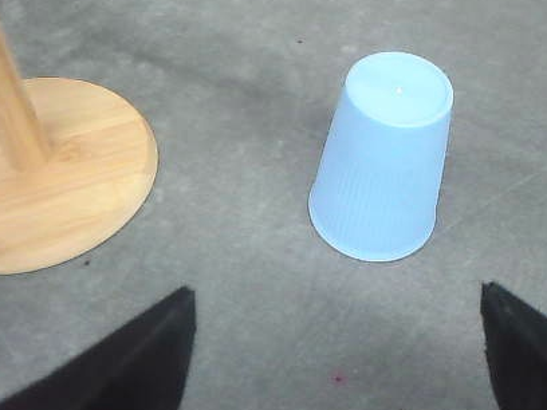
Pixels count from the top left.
Input: How wide is the ribbed blue cup from the gripper's point of view? Answer in centimetres.
Output: 7 centimeters.
Input: Along whichever side is longest, how long is the ribbed blue cup? Answer in centimetres.
Output: 13 centimeters.
Input: Tell me the distance from the viewpoint to the ribbed blue cup. Answer in centimetres.
Output: 34 centimeters.
